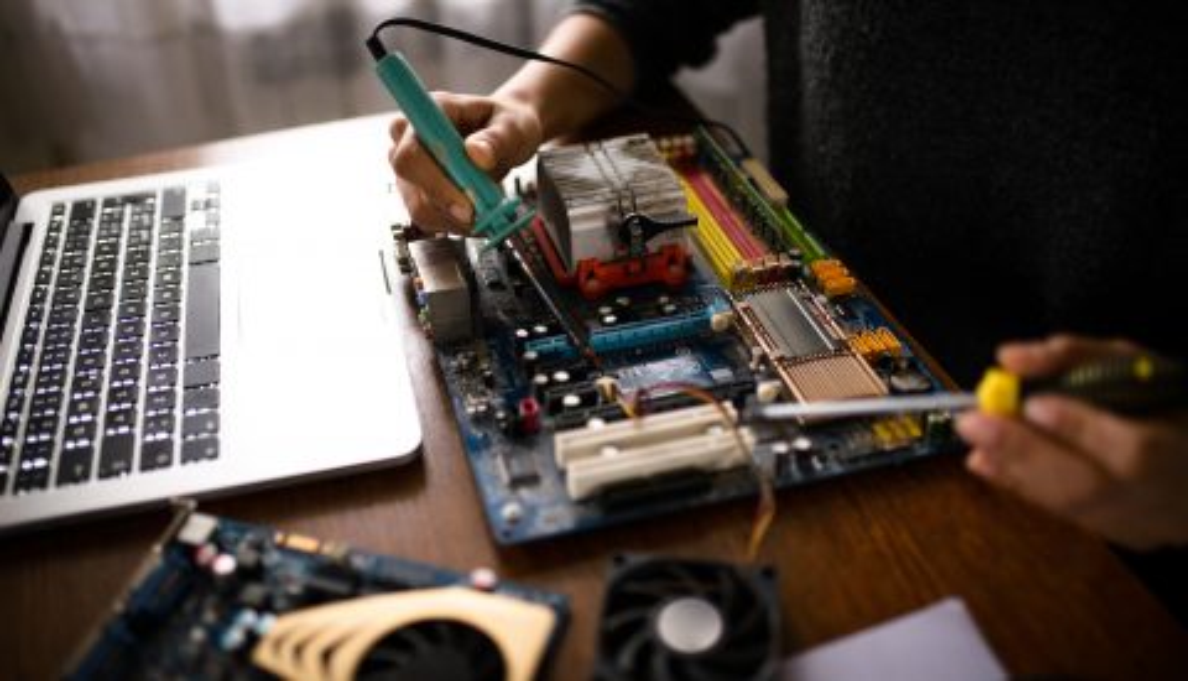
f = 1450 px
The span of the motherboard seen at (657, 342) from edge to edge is 24.3 cm.
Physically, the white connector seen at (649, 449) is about 8.3 cm in length.
